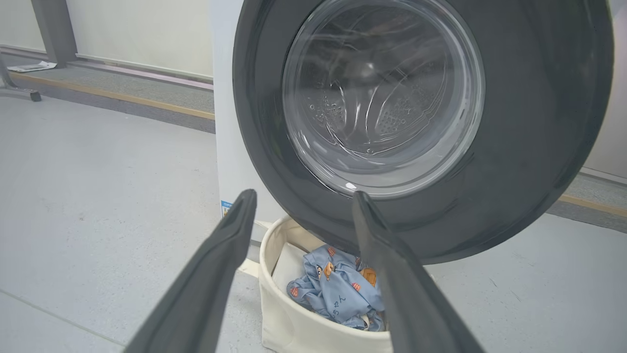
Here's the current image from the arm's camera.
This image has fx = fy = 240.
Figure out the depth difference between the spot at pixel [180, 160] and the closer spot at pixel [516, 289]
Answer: I'd say 34.8 centimeters.
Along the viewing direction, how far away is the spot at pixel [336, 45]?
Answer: I'd say 42.2 centimeters.
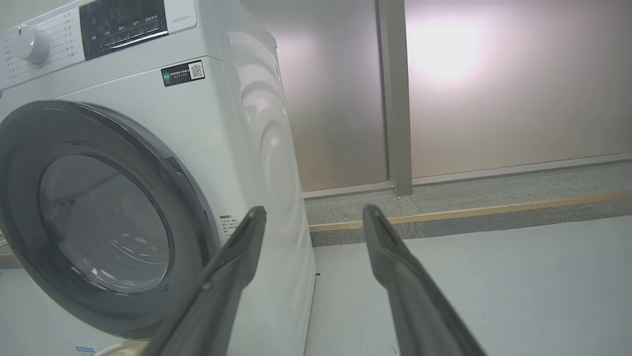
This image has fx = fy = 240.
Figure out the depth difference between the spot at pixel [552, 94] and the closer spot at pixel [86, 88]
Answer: I'd say 75.0 centimeters.
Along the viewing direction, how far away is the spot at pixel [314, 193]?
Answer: I'd say 139.1 centimeters.
